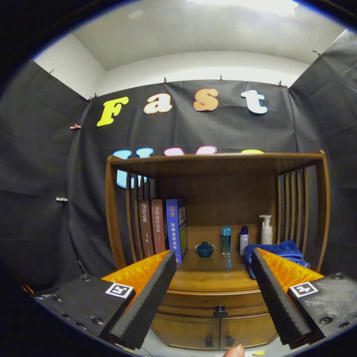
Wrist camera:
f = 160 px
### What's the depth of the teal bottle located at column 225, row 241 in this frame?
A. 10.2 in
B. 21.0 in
B.

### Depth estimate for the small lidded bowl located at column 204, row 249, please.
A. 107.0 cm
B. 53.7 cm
B.

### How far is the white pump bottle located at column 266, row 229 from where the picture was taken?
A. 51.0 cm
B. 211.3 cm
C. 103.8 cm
A.

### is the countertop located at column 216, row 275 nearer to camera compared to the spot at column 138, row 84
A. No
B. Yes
B.

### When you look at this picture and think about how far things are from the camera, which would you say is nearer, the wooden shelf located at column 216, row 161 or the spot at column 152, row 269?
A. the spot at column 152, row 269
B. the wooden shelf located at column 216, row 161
A.

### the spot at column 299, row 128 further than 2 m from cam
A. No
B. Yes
A.

